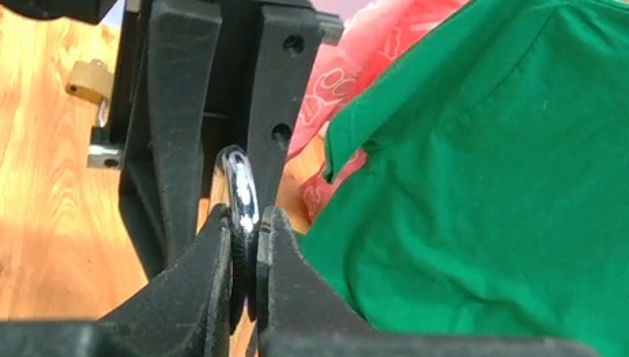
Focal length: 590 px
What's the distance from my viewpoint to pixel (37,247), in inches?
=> I'd say 17.5 in.
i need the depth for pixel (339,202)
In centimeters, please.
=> It's about 55.0 cm away.
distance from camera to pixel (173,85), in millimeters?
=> That's 176 mm.
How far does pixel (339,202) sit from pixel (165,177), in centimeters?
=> Roughly 37.6 cm in a straight line.
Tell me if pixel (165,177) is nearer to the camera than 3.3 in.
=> no
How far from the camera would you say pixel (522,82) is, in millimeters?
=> Maybe 450 mm.
